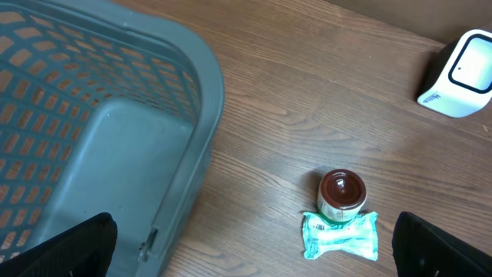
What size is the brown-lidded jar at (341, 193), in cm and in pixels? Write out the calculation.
Real size: about 8.0 cm
Endpoints: (325, 216), (355, 174)
Size in pixels = sqrt((355 - 325)^2 + (216 - 174)^2) = 52 px
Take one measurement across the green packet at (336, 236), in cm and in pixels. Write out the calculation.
Real size: about 11.9 cm
Endpoints: (303, 236), (377, 236)
Size in pixels = 377 - 303 = 74 px
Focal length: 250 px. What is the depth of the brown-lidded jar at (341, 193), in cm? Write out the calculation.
Distance from the camera = focal length * real size / size in pixels = 250 * 8.0 / 52 = 38.5 cm
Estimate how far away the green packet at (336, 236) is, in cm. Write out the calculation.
Distance from the camera = focal length * real size / size in pixels = 250 * 11.9 / 74 = 40.2 cm
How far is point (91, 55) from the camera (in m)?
0.296
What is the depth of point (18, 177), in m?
0.349
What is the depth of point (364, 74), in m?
0.490
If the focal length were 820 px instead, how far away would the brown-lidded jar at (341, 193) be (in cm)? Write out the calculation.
Distance from the camera = focal length * real size / size in pixels = 820 * 8.0 / 52 = 126.2 cm
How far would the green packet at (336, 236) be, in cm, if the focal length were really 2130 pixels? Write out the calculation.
Distance from the camera = focal length * real size / size in pixels = 2130 * 11.9 / 74 = 342.5 cm
